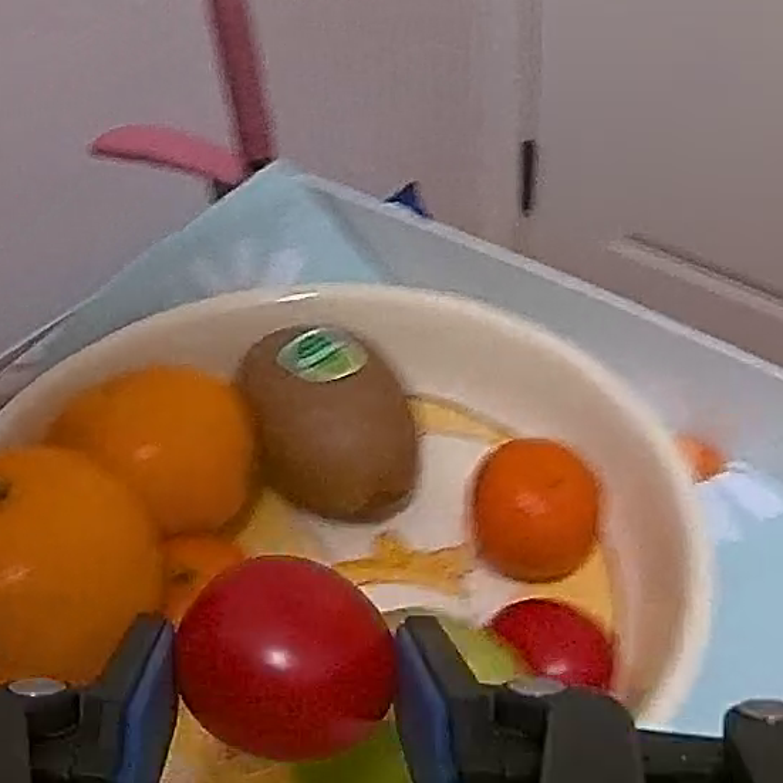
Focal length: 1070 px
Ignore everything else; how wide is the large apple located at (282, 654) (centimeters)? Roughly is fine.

3cm.

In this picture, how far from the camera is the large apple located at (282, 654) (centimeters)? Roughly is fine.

13cm.

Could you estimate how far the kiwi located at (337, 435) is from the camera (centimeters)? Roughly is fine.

29cm.

